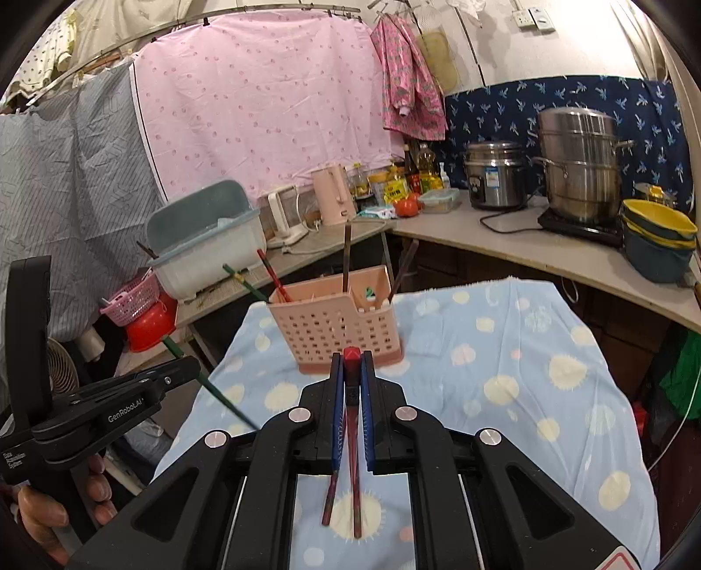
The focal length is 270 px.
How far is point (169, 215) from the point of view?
760 mm

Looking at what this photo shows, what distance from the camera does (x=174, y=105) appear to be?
2.232ft

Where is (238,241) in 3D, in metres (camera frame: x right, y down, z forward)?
(-0.354, -0.166, 0.785)

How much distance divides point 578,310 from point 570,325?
27.1 centimetres

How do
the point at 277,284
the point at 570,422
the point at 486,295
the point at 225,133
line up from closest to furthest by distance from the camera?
the point at 570,422 < the point at 277,284 < the point at 486,295 < the point at 225,133

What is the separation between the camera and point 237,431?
0.366 metres

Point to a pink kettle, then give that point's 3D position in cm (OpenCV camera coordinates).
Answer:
(335,195), at (-6.7, -39.4, 103.0)

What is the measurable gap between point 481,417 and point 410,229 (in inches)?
28.66

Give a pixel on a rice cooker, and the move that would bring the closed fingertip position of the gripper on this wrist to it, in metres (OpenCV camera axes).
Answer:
(497, 176), offset (0.509, -0.455, 0.663)

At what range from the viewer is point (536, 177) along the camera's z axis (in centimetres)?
90.9

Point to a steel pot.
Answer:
[578,167]

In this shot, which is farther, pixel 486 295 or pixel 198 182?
pixel 198 182

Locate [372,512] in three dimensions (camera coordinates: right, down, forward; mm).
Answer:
(22, 236, 226)

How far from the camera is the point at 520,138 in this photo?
0.841 metres

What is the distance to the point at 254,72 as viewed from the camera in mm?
792

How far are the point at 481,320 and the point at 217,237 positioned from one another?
0.735 metres

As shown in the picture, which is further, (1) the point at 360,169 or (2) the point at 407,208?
(1) the point at 360,169

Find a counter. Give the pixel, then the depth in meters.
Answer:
[526,250], 0.582 meters

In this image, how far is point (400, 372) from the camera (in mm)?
406

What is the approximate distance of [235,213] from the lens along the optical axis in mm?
918

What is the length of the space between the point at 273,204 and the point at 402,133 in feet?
2.459

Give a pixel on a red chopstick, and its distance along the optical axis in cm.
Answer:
(352,377), 10.6 cm
